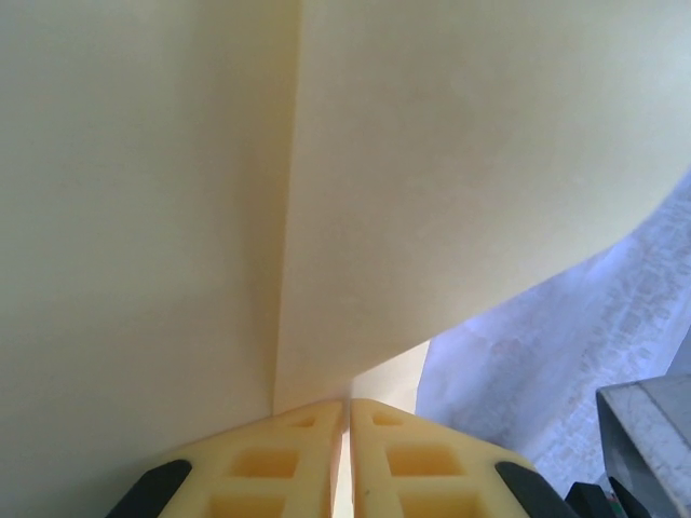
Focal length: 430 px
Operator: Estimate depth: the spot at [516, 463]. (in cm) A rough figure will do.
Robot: 6
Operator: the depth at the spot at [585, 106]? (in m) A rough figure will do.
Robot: 0.12
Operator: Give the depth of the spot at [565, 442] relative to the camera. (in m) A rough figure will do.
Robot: 0.25
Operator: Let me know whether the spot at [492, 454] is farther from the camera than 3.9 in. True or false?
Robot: false
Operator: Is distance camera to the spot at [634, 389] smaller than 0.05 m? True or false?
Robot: false
